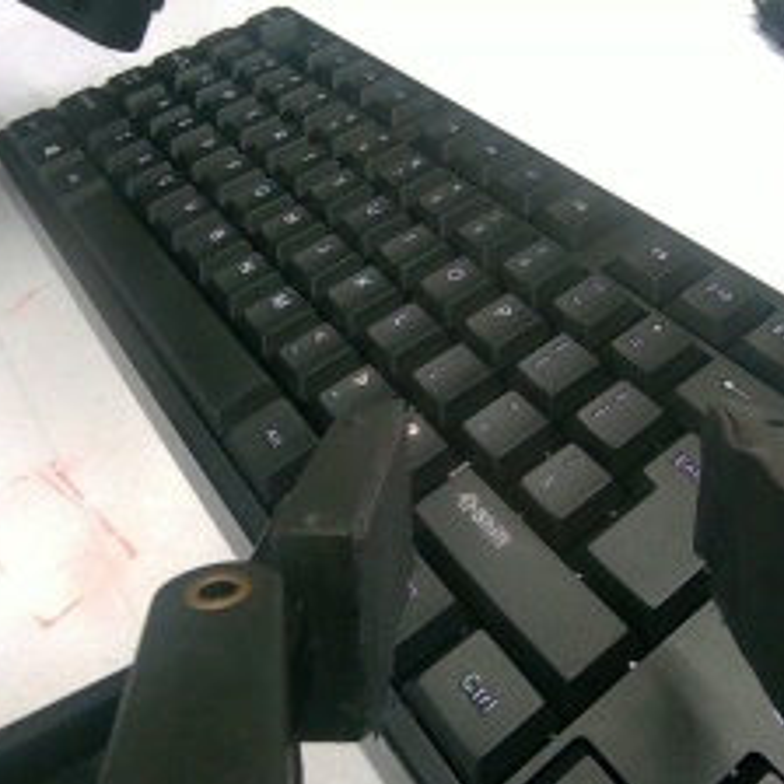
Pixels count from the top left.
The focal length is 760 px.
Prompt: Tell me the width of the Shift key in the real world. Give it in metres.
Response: 0.017 m

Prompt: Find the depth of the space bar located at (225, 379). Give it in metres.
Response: 0.176 m

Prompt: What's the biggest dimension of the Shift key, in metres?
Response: 0.047 m

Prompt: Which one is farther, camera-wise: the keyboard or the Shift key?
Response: The keyboard

